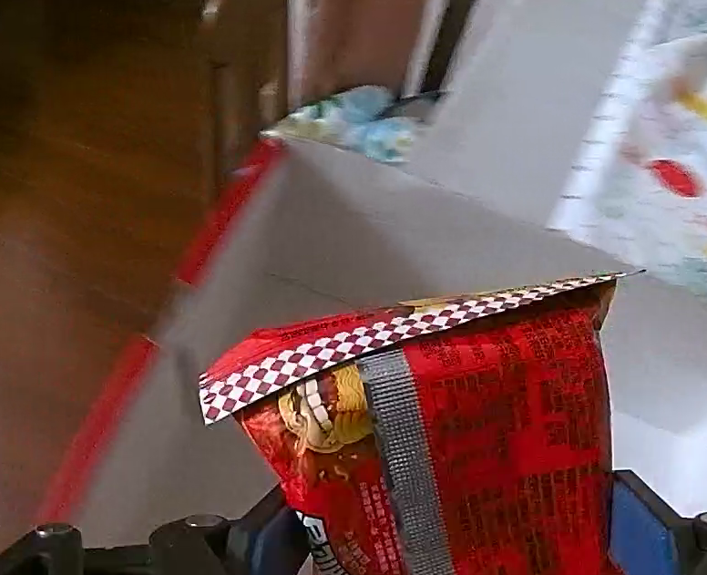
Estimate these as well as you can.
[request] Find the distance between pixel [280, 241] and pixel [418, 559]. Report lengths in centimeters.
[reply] About 26 cm, straight-line.
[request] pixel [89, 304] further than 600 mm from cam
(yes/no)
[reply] yes
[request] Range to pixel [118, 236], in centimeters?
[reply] Pixel [118, 236] sits about 127 cm away.
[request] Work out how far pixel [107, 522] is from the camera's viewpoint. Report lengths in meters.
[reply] About 0.24 m.
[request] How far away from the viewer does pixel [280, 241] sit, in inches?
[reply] Pixel [280, 241] sits about 14 in away.
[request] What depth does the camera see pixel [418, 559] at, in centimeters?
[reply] I'd say 12 cm.
